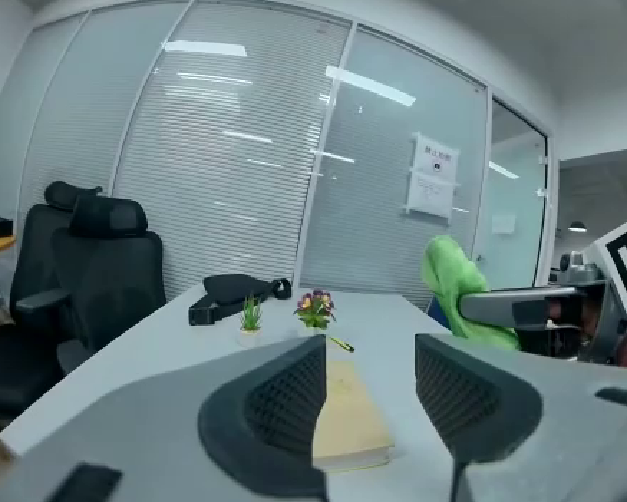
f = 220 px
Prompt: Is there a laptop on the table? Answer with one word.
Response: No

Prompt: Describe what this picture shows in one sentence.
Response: A gripper's two dark fingers point at a white table with a yellowish book, two small potted plants, a pen and a black strapped bag, while another robot gripper holds a green cloth on the right, in an office with black chairs and glass partitions.

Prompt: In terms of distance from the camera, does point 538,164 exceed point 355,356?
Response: yes

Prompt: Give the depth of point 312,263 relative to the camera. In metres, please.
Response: 1.132 m

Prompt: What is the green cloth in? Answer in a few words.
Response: The gripper on the right

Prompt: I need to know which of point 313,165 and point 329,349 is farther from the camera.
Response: point 313,165

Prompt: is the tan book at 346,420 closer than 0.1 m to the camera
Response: no

